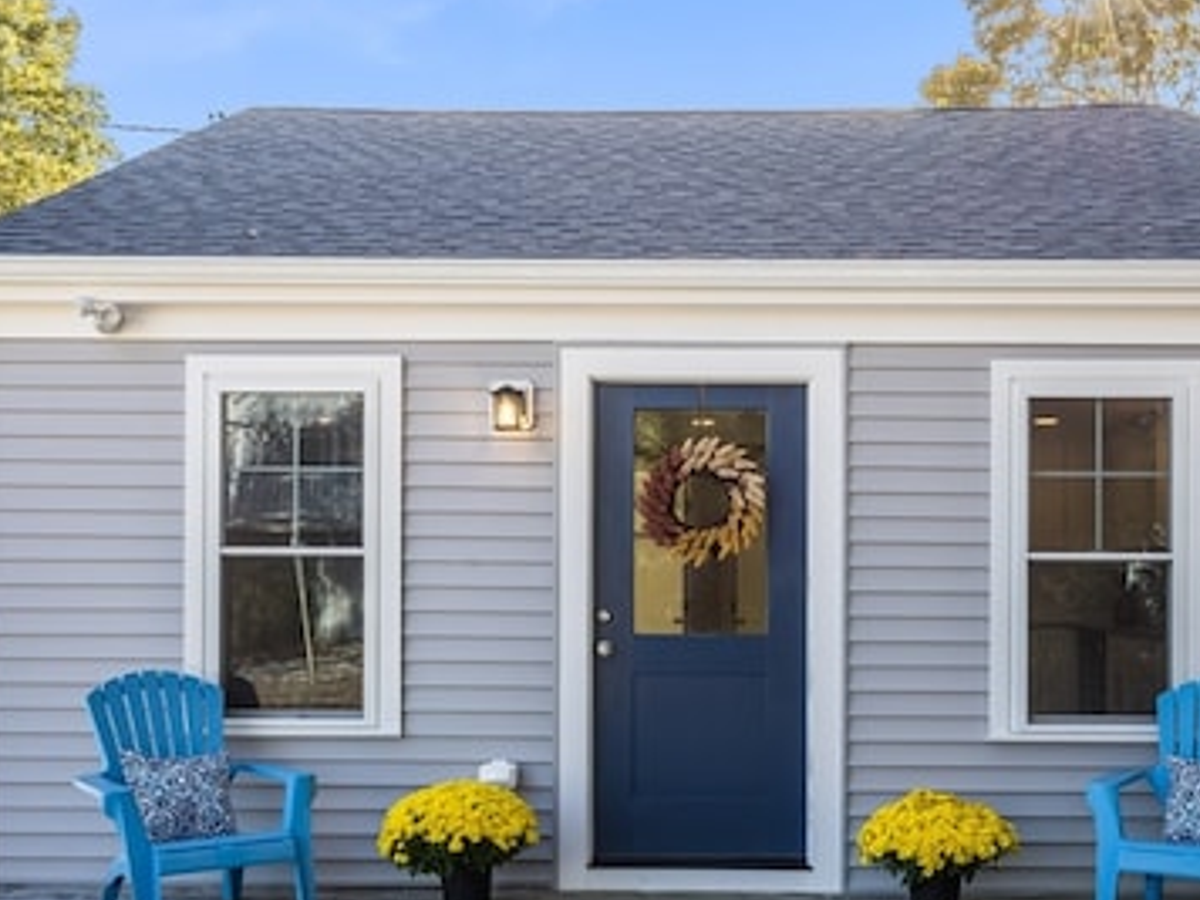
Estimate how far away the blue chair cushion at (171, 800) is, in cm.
403.5
